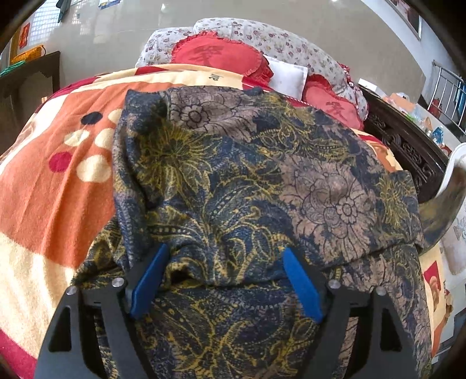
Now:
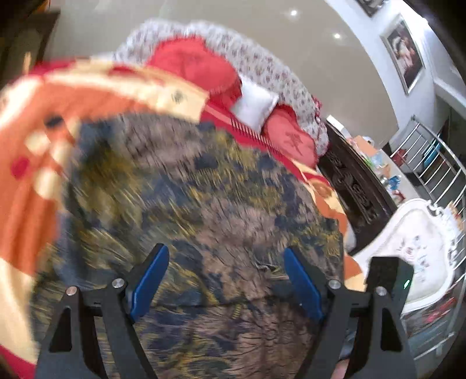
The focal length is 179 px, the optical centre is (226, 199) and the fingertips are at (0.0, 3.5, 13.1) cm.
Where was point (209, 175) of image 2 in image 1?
[273, 133]
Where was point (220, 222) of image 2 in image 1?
[301, 176]
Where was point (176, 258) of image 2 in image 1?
[261, 220]
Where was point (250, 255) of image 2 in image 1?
[338, 210]
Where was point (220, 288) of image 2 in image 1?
[315, 252]
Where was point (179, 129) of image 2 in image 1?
[228, 95]
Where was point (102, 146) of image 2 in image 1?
[156, 114]
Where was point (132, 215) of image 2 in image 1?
[200, 182]
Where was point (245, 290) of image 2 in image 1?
[343, 251]
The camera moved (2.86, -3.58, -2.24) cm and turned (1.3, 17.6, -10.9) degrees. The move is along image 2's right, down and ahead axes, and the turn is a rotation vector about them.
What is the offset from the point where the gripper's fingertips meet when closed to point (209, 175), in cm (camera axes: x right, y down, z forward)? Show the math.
In image 1: (273, 133)
Lens distortion: too large to triangulate
Estimated depth ≈ 23.1 cm
Right of the camera = (x - centre x) * depth / focal length = (209 - 226) * 23.1 / 179 = -2.2 cm
Down from the camera = (y - centre y) * depth / focal length = (175 - 199) * 23.1 / 179 = -3.1 cm
From the fingertips = (right, down, depth) - fingertips = (-2.2, -3.1, 23.1) - (0.0, 3.5, 13.1) = (-2.2, -6.6, 10.0) cm
Between the fingers? no
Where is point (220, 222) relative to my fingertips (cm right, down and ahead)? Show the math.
In image 1: (301, 176)
Lens distortion: small
Without the rotation = (301, 176) rotated by (-1.3, -17.6, 10.9) degrees = (245, 190)
Parallax in y = 190 - 222 = -32 px
Pixels from centre = 190 - 199 = -9 px
Depth = (focal length * move down - pixels from centre * move ahead) / parallax = (179 * (-3.58) - (-9) * (-2.24)) / (-32) = (-640.82 - 20.16) / (-32) = -660.98 / (-32) = 20.7 cm
Right of the camera = (x - centre x) * depth / focal length = (220 - 226) * 20.7 / 179 = -0.7 cm
Down from the camera = (y - centre y) * depth / focal length = (222 - 199) * 20.7 / 179 = 2.7 cm
From the fingertips = (right, down, depth) - fingertips = (-0.7, 2.7, 20.7) - (0.0, 3.5, 13.1) = (-0.7, -0.8, 7.6) cm
Between the fingers? no
